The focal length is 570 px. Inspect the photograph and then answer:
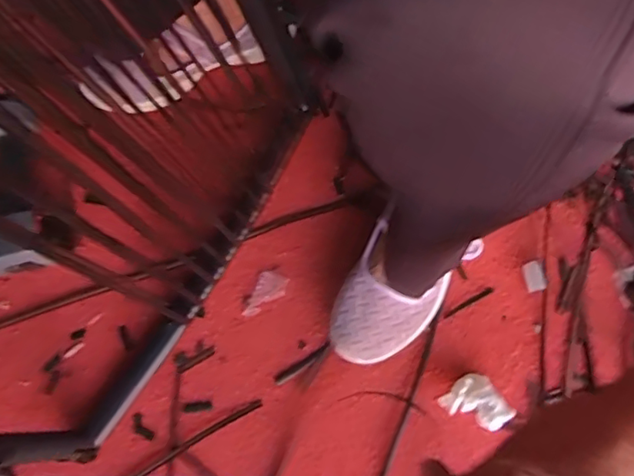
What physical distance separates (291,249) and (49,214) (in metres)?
0.26

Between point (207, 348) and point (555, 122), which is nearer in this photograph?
point (555, 122)

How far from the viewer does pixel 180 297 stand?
0.65m

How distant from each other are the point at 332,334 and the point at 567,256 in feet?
0.91

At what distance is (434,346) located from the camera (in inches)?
24.04

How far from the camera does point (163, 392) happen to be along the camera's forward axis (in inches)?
24.93

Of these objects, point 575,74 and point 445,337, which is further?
point 445,337

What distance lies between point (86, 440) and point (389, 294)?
0.34m

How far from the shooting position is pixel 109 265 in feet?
2.29

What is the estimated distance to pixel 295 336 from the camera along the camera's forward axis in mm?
632

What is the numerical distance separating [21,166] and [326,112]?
0.39 metres

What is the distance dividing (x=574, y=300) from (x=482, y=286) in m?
0.10

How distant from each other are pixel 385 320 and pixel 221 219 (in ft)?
0.71

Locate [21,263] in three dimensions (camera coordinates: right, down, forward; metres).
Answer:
(-0.318, 0.027, 0.640)

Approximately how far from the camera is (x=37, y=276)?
667 mm

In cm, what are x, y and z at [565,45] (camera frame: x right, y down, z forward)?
(7.7, -6.0, 17.2)

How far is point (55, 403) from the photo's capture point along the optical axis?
2.123ft

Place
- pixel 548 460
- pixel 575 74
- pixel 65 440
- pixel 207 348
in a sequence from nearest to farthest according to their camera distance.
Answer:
pixel 575 74, pixel 548 460, pixel 65 440, pixel 207 348

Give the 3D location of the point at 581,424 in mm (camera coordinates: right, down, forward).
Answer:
(107, 75, 223)

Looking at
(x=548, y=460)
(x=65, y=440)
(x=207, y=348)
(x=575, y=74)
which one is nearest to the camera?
(x=575, y=74)

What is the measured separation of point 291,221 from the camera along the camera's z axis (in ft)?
2.19

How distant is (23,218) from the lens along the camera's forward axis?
2.064ft
